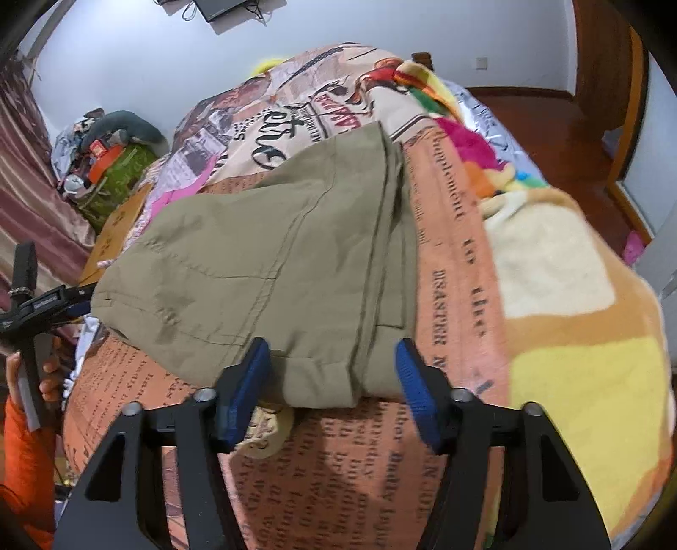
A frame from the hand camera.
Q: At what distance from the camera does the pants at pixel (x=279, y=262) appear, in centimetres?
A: Around 17.7 cm.
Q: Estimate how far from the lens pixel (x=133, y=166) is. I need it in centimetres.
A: Depth: 121.7 cm.
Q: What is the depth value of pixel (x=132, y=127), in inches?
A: Depth: 43.3 in.
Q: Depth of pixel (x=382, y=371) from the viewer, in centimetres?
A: Roughly 12.0 cm.
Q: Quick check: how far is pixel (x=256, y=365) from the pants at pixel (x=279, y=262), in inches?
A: I get 3.7 in.
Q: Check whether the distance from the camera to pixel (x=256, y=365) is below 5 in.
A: yes
